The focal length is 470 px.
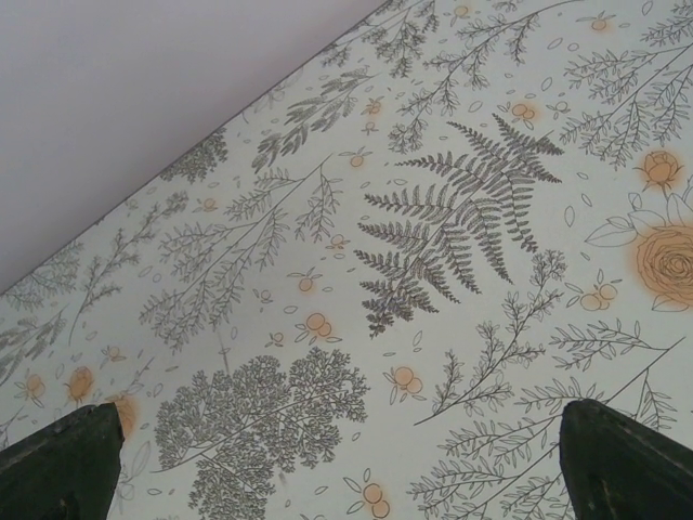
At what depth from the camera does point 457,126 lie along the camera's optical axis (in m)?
0.300

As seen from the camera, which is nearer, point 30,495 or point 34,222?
point 30,495

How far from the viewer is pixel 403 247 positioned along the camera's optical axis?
0.922 ft

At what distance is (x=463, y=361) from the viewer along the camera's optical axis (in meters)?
0.252

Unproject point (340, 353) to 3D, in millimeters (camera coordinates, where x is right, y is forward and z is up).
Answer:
(-4, 268, -53)

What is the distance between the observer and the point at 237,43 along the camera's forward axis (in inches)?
12.35

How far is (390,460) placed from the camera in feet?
0.796

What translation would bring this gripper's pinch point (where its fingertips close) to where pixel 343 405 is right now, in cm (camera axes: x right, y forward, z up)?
(0.0, 16.2, -4.6)

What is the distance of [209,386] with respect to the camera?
27.9 cm

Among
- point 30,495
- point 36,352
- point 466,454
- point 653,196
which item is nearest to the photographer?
point 30,495

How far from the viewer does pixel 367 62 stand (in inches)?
13.15

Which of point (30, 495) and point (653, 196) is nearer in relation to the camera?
point (30, 495)

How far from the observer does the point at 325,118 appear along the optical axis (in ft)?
1.070

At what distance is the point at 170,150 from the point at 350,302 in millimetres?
186

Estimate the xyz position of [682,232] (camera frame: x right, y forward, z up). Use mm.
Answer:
(175, 249, 14)

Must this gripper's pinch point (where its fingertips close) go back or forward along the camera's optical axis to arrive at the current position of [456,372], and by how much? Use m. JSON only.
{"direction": "forward", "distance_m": 0.155}

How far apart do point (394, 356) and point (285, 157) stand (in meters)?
0.155

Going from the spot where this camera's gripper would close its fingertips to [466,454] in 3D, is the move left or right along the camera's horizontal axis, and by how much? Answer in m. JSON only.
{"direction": "right", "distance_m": 0.061}

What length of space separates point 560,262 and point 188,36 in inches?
10.25

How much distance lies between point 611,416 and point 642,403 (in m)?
0.179

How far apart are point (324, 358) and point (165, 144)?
0.658 ft

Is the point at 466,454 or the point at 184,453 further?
the point at 184,453

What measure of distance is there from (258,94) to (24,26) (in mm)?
157

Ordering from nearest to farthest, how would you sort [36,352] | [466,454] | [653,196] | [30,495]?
[30,495] < [466,454] < [653,196] < [36,352]

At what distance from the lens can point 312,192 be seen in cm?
30.8

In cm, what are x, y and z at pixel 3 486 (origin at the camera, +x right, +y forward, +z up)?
(-4.7, 6.2, -3.1)

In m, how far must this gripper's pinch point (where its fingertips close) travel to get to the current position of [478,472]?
0.168
